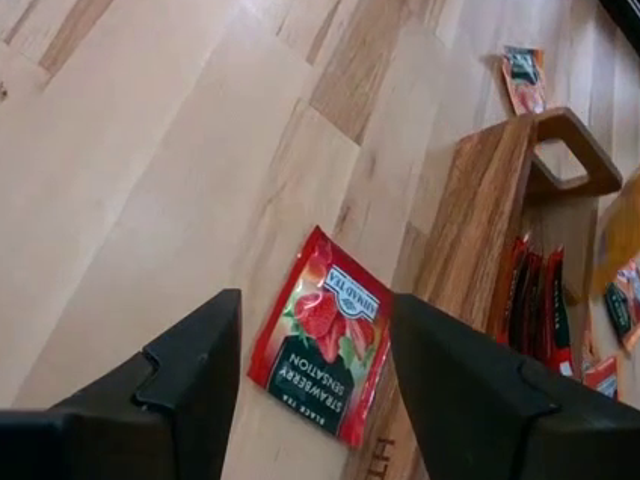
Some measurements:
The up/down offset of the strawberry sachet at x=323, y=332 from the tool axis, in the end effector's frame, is 59 mm down.
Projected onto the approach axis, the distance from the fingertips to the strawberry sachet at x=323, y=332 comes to 91 mm.
